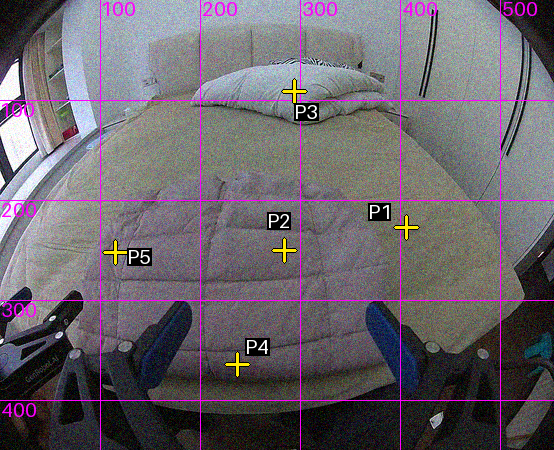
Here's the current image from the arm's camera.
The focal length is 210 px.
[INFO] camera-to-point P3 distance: 0.69 m
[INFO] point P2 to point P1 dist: 0.32 m
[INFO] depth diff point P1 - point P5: 0.14 m
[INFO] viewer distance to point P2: 0.28 m
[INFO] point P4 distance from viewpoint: 0.20 m
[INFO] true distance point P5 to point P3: 0.81 m
